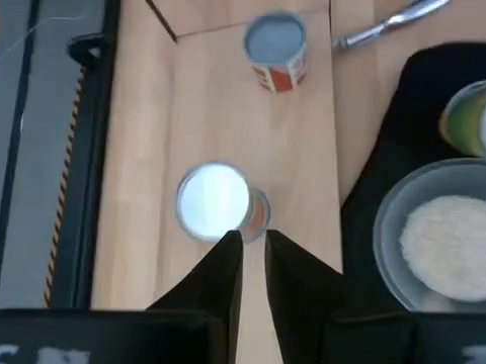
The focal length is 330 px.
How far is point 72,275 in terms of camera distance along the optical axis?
0.433 m

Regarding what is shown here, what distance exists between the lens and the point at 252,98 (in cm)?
39.7

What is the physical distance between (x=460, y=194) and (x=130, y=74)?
0.469 metres

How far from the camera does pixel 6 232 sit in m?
1.622

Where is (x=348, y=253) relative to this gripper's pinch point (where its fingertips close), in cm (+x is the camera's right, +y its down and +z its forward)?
(11.1, 5.8, 25.1)

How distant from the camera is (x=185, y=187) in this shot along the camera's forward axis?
27.9 centimetres

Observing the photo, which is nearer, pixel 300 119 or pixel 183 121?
pixel 300 119

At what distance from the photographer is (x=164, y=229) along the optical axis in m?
0.396

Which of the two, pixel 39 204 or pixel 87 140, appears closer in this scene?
pixel 87 140

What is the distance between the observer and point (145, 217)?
1.470 feet

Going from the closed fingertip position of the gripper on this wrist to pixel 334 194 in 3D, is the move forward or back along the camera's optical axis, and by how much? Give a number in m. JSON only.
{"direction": "forward", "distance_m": 0.238}

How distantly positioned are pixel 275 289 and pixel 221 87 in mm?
356

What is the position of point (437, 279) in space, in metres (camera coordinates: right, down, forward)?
(0.187, 0.095, 0.327)

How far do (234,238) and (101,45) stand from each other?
1.741ft

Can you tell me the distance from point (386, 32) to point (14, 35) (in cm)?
241.0

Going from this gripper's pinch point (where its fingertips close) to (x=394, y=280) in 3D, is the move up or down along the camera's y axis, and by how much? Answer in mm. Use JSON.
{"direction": "down", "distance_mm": 68}

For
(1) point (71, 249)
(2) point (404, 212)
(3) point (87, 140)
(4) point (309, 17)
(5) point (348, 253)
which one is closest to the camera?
(2) point (404, 212)

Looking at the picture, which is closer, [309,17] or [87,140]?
[309,17]

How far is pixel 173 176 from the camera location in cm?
40.2

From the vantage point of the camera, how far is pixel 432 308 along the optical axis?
0.314 metres

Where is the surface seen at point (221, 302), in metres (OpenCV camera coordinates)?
(-0.004, 0.022, 0.061)

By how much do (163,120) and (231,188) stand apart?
24.9 cm

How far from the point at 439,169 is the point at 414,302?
0.124 metres

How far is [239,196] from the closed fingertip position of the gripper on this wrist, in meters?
0.160

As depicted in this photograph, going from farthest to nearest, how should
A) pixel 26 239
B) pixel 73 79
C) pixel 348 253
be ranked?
pixel 73 79
pixel 26 239
pixel 348 253

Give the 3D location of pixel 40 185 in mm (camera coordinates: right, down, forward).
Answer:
(-1057, 18, 1634)

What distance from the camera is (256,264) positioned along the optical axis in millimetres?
352
